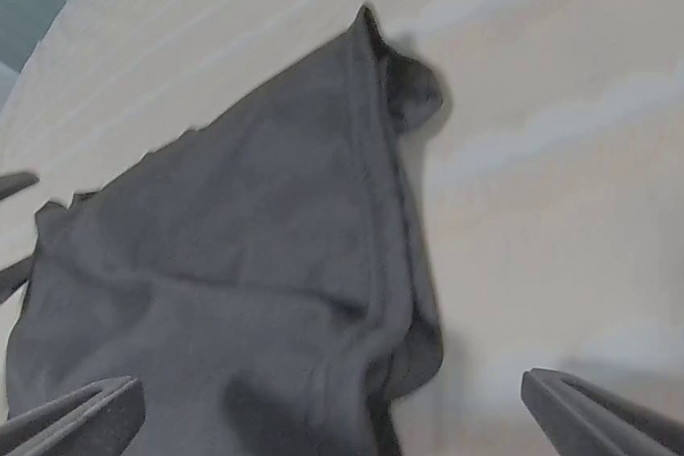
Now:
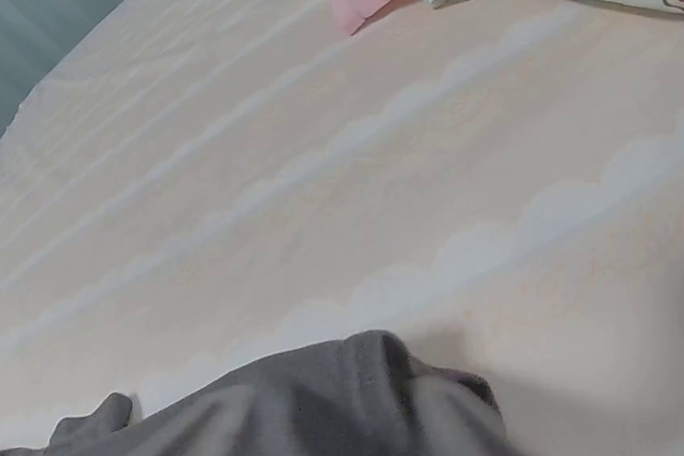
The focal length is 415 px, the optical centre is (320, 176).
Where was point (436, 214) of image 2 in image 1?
out of view
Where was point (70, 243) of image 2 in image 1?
[148, 60]
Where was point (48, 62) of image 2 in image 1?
out of view
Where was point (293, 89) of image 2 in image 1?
out of view
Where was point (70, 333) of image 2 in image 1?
[150, 114]
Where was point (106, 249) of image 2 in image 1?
[183, 55]
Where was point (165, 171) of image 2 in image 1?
out of view
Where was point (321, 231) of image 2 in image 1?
[350, 11]
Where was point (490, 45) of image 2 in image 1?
out of view
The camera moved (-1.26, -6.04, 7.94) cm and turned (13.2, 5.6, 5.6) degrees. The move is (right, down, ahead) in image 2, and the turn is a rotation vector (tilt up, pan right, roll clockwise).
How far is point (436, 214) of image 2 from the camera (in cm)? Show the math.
Match in image 1: out of view, so can't triangulate
Depth by eye ≈ 13.6 cm
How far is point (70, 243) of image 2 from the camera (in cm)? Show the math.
Match in image 1: (148, 60)
Lens distortion: too large to triangulate
Depth by eye ≈ 30.1 cm
